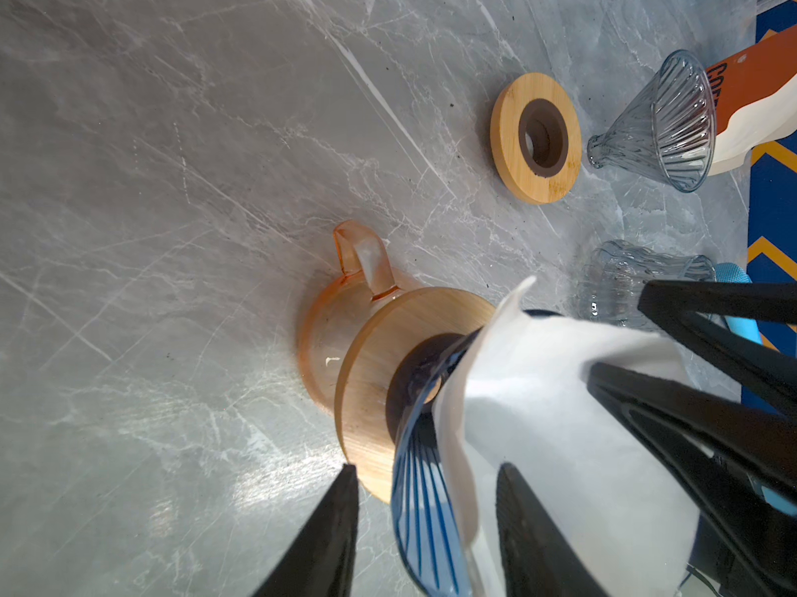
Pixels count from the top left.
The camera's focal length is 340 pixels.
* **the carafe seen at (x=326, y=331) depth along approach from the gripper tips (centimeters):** 13.0
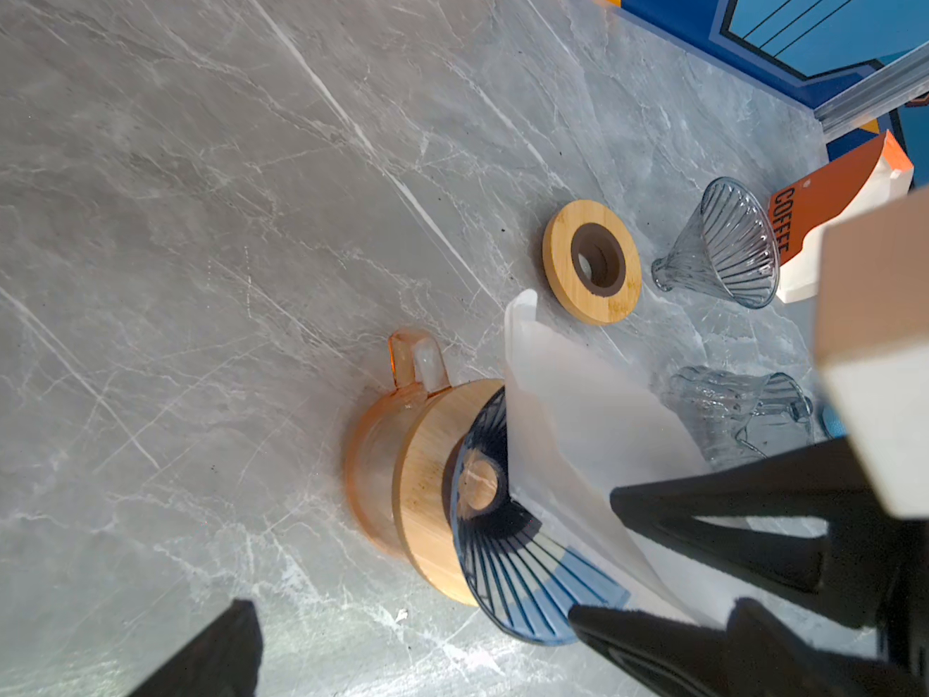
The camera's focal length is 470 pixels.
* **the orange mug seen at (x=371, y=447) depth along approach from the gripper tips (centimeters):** 16.4
